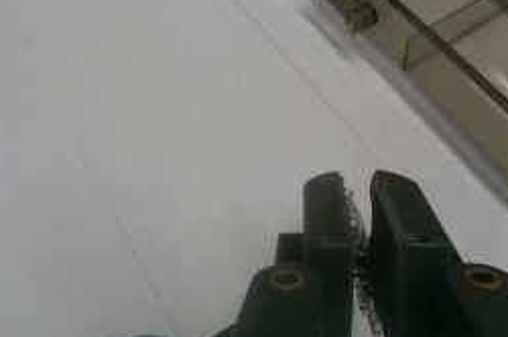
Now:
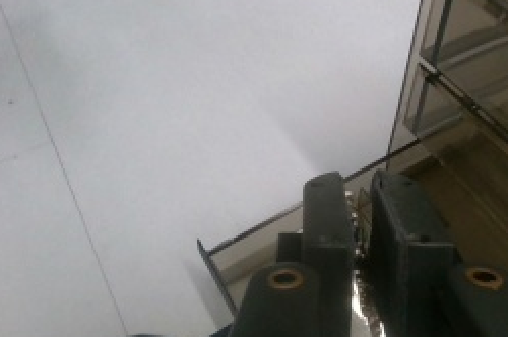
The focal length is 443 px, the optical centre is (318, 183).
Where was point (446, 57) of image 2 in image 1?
out of view
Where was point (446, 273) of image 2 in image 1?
on the gripper
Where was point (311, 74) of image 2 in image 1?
out of view
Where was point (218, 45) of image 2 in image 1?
out of view
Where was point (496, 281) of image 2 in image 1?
on the gripper
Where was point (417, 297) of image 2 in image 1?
on the gripper
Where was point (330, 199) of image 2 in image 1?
on the gripper
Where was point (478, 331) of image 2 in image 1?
on the gripper
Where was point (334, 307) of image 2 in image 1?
on the gripper
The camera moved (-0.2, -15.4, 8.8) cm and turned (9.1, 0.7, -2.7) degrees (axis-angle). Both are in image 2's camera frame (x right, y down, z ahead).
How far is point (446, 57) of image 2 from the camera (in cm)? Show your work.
In image 1: out of view, so can't triangulate
Estimated depth ≈ 13.5 cm
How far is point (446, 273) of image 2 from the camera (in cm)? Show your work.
In image 1: it moves with the camera, so can't triangulate
Estimated depth ≈ 7.5 cm
